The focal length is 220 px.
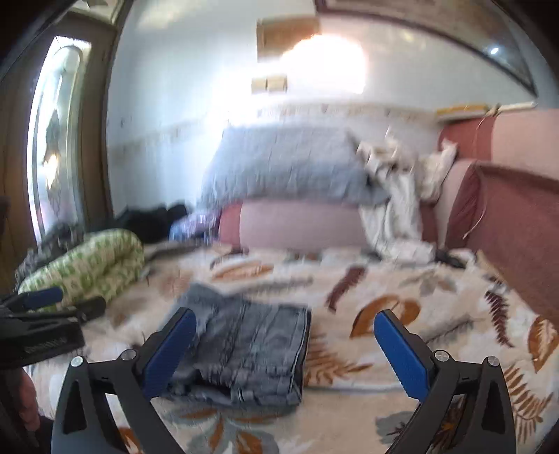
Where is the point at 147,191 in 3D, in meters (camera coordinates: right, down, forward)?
(-0.784, -0.315, 1.033)

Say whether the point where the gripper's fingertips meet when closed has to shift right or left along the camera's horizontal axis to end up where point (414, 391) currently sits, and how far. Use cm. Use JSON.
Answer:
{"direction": "right", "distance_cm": 5.3}

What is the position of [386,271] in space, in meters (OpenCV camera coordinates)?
(0.277, 0.069, 0.530)

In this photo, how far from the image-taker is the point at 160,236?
0.756 metres

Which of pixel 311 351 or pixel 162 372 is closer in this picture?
pixel 162 372

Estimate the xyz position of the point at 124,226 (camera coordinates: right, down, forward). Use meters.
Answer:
(-0.560, -0.069, 0.607)

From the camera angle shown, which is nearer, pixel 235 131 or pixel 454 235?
pixel 454 235

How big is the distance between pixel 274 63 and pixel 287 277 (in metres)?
0.959

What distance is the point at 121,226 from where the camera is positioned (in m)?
0.592

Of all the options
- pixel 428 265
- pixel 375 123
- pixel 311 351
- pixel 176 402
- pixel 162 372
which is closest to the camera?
pixel 162 372

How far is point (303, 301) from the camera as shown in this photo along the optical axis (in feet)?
1.442

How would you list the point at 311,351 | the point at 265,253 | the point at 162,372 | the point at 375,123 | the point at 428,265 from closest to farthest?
1. the point at 162,372
2. the point at 311,351
3. the point at 428,265
4. the point at 265,253
5. the point at 375,123

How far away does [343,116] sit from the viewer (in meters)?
0.799

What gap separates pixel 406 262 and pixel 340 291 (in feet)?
0.775

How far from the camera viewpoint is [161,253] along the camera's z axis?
63.7 cm

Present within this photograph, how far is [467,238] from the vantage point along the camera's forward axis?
0.608 m

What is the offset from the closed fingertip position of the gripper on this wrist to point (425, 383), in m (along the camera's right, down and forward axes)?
(0.053, 0.016, -0.074)

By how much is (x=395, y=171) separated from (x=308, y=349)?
63.7 cm

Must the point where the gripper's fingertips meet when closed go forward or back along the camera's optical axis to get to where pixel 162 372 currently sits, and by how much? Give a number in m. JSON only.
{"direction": "back", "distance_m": 0.060}

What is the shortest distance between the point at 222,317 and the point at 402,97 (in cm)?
111.7

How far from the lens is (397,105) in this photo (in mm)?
734

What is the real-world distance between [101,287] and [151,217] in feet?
1.419

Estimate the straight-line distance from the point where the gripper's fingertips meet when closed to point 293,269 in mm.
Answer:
455

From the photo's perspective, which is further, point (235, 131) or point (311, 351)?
point (235, 131)

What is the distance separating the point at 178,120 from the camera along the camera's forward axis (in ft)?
2.890

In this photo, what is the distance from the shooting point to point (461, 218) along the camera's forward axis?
592 millimetres

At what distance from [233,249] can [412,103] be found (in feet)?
3.425
